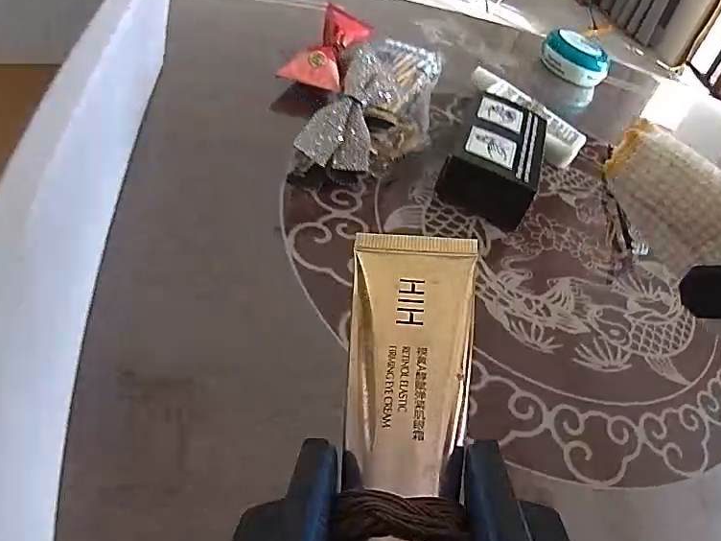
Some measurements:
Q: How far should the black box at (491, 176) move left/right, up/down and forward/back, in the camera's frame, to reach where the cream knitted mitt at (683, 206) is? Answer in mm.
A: Right: 42 millimetres, down: 43 millimetres, back: 159 millimetres
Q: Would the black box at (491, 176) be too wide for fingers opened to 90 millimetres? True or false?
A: False
